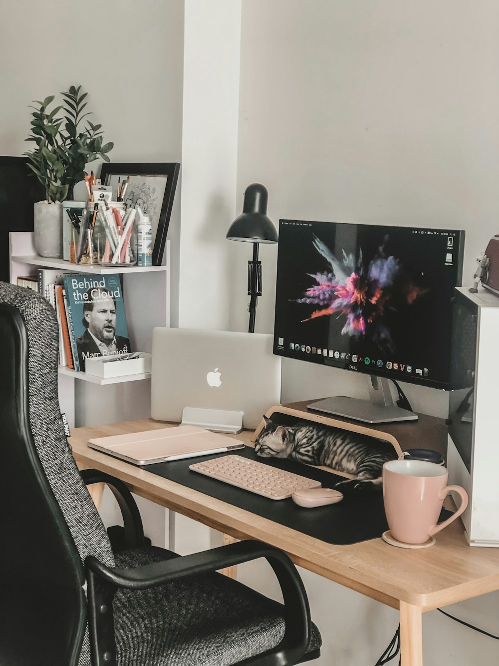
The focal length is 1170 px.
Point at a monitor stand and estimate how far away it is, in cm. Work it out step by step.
Pixel: (367, 408)
Opposite edges: (308, 404), (417, 416)
Size in pixels = sqrt((417 - 308)^2 + (416 - 404)^2) = 110 px
Real size ≈ 26.8 cm
Distance = focal length * real size / size in pixels = 1170 * 26.8 / 110 = 285.1 cm
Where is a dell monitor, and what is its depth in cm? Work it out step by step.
Pixel: (367, 306)
Opposite edges: (289, 220), (443, 387)
Size in pixels = sqrt((443 - 289)^2 + (387 - 220)^2) = 227 px
Real size ≈ 53.8 cm
Distance = focal length * real size / size in pixels = 1170 * 53.8 / 227 = 277.3 cm
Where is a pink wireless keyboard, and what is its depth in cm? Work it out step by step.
Pixel: (254, 477)
Opposite edges: (190, 465), (319, 487)
Size in pixels = sqrt((319 - 190)^2 + (487 - 465)^2) = 131 px
Real size ≈ 29.0 cm
Distance = focal length * real size / size in pixels = 1170 * 29.0 / 131 = 259.0 cm
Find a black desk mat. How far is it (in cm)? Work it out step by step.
Pixel: (289, 513)
Opposite edges: (142, 467), (448, 515)
Size in pixels = sqrt((448 - 142)^2 + (515 - 467)^2) = 310 px
Real size ≈ 64.2 cm
Distance = focal length * real size / size in pixels = 1170 * 64.2 / 310 = 242.3 cm
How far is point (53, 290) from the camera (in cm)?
338.1
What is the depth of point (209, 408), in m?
3.061
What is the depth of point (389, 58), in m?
2.945
